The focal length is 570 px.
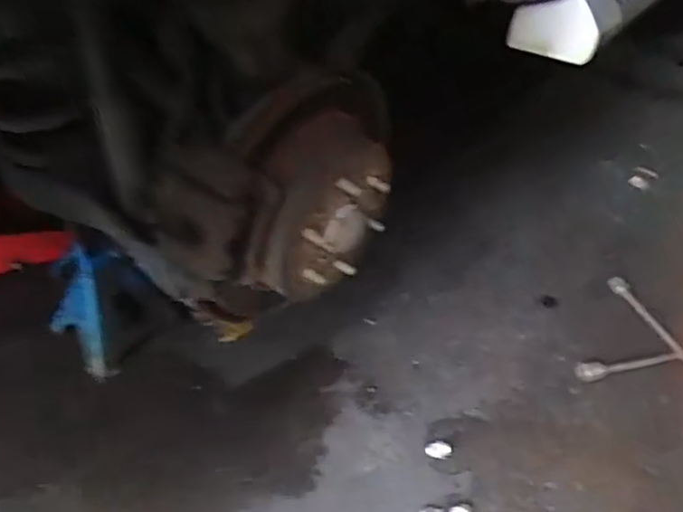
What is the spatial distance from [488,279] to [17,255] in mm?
963

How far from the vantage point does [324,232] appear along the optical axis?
0.681 metres

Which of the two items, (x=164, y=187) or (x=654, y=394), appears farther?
(x=654, y=394)

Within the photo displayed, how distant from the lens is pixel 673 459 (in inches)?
37.29

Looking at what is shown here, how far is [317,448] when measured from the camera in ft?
3.091

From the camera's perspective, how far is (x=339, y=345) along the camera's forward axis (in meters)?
1.099

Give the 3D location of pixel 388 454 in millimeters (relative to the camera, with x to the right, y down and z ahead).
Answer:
(76, 322, 937)

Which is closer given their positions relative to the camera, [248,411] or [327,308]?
[248,411]

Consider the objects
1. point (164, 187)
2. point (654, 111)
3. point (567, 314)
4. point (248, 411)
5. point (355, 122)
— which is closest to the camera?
point (164, 187)

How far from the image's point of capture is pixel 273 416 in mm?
981

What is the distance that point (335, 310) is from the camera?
1.135 m

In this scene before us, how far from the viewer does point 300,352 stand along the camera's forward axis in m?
1.079

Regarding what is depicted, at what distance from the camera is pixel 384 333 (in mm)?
1130

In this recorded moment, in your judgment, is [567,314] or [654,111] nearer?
[567,314]

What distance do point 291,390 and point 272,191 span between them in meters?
0.519

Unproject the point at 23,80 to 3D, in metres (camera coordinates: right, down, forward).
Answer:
(-0.383, -0.211, 0.675)

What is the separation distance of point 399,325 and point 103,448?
1.886 feet

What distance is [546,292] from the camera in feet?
4.181

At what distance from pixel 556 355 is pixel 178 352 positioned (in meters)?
0.725

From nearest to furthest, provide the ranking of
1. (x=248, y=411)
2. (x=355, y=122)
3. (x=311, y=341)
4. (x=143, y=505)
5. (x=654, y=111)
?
(x=355, y=122) < (x=143, y=505) < (x=248, y=411) < (x=311, y=341) < (x=654, y=111)

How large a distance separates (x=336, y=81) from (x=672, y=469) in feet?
2.642

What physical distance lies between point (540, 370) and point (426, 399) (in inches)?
9.49

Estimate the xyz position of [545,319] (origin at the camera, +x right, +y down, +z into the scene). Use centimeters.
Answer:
(42.6, 13.3, 122.1)
